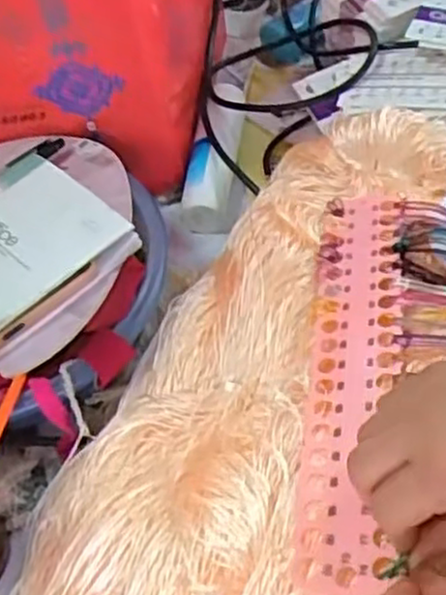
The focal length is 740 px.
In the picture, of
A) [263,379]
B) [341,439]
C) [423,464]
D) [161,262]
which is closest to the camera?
[423,464]

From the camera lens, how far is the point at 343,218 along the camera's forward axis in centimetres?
54.9

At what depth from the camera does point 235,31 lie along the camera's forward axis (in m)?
0.844

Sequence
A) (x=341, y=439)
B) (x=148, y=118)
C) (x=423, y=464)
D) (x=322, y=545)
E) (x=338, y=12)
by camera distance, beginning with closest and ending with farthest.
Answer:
(x=423, y=464), (x=322, y=545), (x=341, y=439), (x=148, y=118), (x=338, y=12)

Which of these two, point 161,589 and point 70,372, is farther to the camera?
point 70,372

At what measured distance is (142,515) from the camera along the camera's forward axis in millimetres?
431

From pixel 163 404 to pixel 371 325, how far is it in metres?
0.141

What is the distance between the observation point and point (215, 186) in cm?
63.5

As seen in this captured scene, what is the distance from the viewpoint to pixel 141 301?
548mm

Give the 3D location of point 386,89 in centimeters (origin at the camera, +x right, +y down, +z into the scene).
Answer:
(14.5, -18.4, 64.0)

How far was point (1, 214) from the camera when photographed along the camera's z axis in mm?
548

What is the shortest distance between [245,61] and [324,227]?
12.74 inches

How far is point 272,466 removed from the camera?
42.1 cm

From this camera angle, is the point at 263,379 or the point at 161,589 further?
the point at 263,379

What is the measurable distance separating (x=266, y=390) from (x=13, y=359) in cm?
16.6

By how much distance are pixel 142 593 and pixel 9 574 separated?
13.9cm

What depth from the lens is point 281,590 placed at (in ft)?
1.250

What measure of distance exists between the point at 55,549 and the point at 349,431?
18.7 cm

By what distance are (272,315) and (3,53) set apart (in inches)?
11.34

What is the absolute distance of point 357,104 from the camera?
63.4 centimetres

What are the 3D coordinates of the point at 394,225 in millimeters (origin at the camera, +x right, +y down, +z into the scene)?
(123, -51, 523)

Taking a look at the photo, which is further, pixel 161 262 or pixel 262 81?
pixel 262 81

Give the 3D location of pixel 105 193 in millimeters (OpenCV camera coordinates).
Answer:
(-91, -82, 587)
